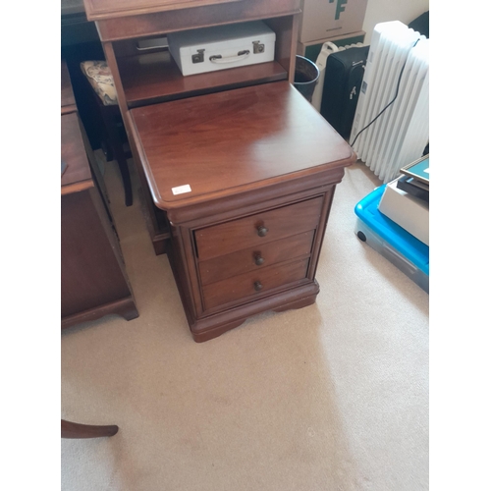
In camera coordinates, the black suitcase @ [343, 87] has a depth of 235 cm.
